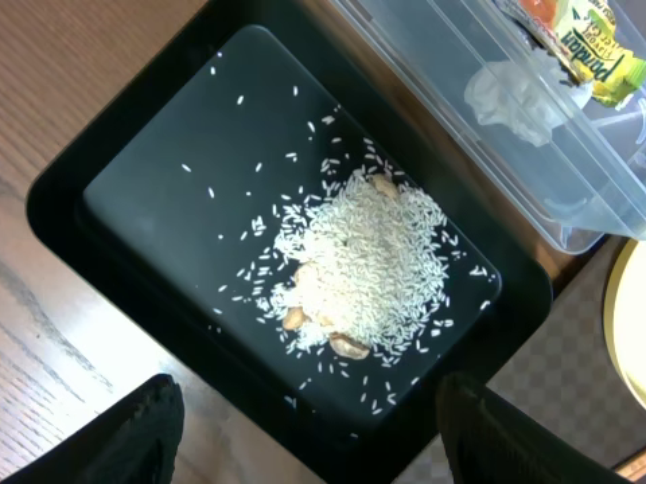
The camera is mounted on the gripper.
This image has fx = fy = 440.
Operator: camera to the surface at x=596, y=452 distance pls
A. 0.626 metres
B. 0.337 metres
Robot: B.
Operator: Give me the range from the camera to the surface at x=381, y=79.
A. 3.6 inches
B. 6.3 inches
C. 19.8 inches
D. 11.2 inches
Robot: D.
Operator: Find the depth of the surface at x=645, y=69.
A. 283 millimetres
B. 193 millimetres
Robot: A.
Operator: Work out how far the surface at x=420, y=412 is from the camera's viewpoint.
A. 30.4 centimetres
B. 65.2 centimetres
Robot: A.
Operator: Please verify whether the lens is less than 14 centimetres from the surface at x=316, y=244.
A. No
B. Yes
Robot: A.
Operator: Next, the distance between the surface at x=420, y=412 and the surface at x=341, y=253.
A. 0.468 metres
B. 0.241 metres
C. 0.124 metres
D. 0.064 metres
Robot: C.
